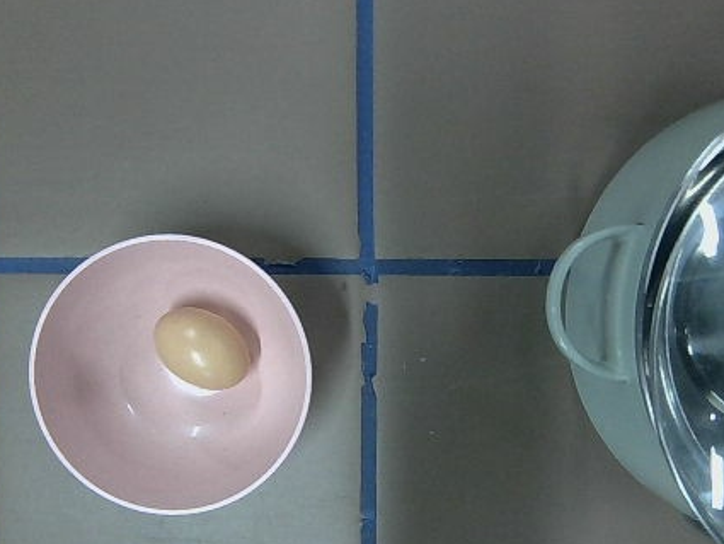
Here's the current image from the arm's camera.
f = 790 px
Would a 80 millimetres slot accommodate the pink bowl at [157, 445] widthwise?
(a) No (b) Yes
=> a
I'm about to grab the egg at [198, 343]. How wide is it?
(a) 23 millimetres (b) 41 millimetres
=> b
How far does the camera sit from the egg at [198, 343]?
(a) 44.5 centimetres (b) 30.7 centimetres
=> a
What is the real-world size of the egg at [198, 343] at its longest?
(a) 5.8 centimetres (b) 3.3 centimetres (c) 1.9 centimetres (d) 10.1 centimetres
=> a
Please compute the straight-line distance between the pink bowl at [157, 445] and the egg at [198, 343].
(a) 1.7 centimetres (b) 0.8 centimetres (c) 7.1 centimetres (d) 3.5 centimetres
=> c
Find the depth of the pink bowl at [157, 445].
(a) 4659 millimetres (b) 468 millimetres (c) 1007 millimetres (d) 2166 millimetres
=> b
